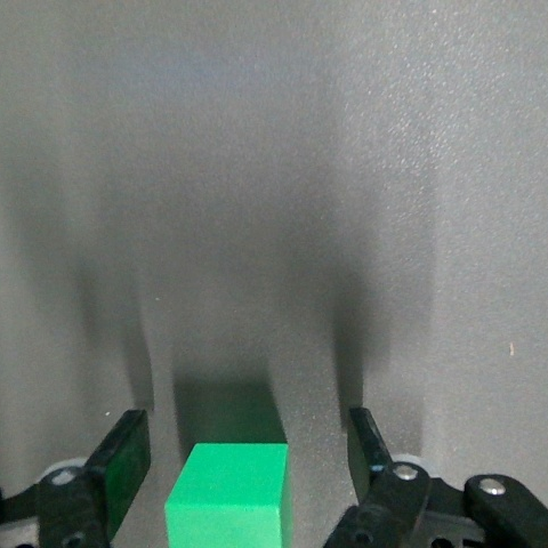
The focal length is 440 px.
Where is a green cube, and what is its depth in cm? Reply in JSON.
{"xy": [227, 500], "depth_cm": 13.0}
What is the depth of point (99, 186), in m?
0.150
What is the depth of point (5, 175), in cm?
15.2
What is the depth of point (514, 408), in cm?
15.1
